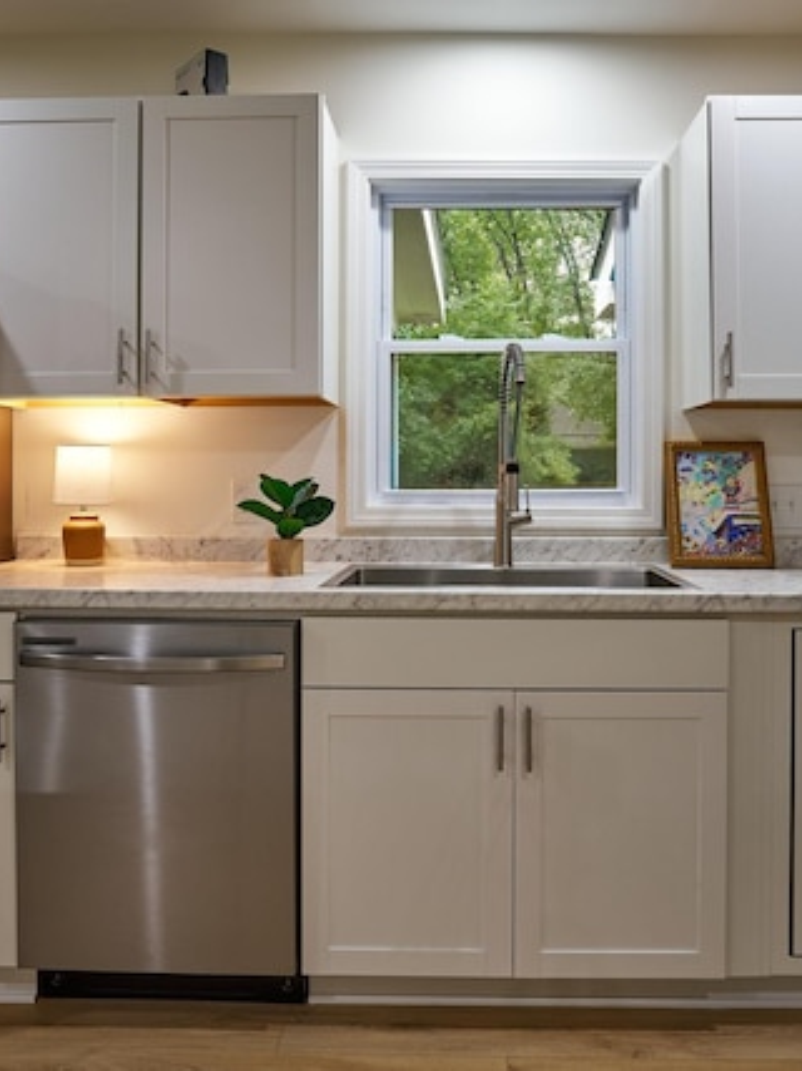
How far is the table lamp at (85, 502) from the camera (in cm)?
266.6
